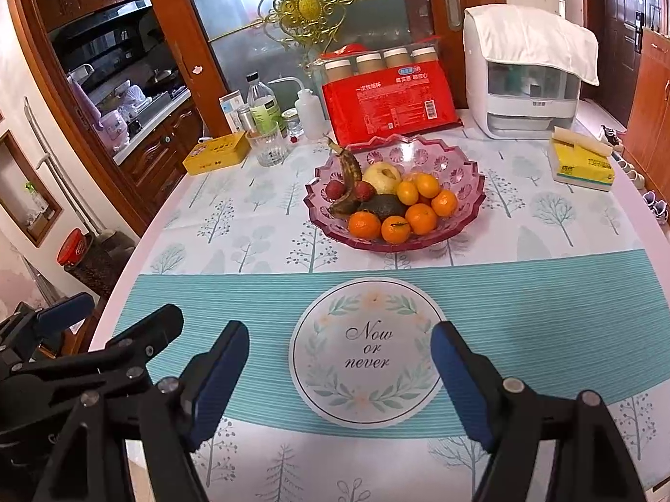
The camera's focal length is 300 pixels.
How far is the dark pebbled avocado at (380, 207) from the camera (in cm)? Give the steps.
Physical span ≈ 7.4 cm
Edges: (357, 207), (406, 207)
Span in pixels = 406 − 357 = 49 px
Distance from the camera = focal length × physical span / span in pixels = 300 × 7.4 / 49 = 45.3 cm
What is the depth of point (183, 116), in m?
1.635
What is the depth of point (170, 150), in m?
1.553
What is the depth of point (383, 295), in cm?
39.6
